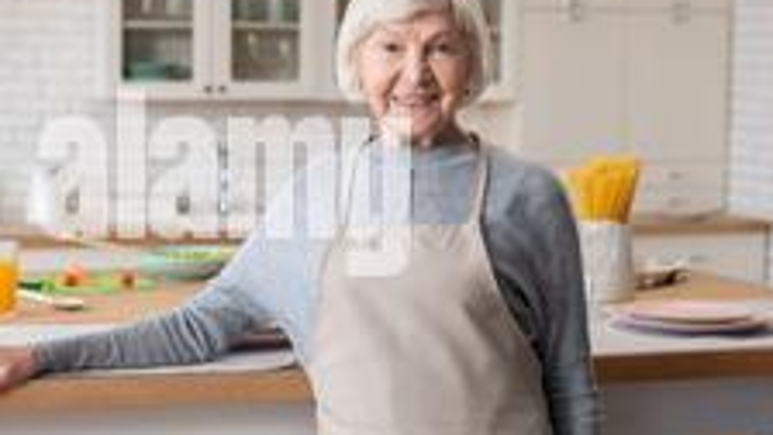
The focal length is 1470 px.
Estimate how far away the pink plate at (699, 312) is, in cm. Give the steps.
Endpoints: (617, 311), (767, 316)
Actual span ≈ 29.1 cm
Span in the image = √((767 − 617)² + (316 − 311)²) = 150 px
Depth = focal length × actual span / span in the image = 1470 × 29.1 / 150 = 285.2 cm
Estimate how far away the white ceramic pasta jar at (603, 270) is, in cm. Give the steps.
Endpoints: (603, 220), (612, 304)
Actual span ≈ 17.8 cm
Span in the image = √((612 − 603)² + (304 − 220)²) = 84 px
Depth = focal length × actual span / span in the image = 1470 × 17.8 / 84 = 311.5 cm
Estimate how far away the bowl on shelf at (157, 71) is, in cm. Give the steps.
Endpoints: (123, 71), (191, 71)
Actual span ≈ 26.9 cm
Span in the image = 191 − 123 = 68 px
Depth = focal length × actual span / span in the image = 1470 × 26.9 / 68 = 581.5 cm
